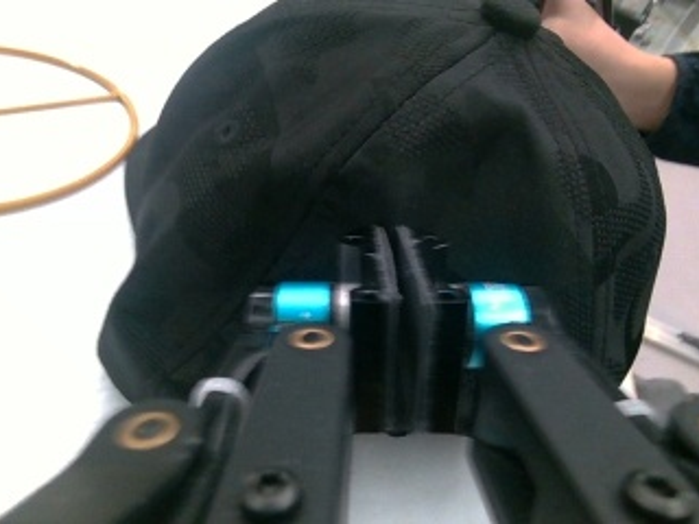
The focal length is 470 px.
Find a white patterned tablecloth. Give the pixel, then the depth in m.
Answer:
No white patterned tablecloth in view, so I can't say.
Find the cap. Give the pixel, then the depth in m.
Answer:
(409, 140), 0.109m
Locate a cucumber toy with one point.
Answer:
I can't spot any cucumber toy.
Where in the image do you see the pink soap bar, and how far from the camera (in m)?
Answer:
This photo doesn't show any pink soap bar.
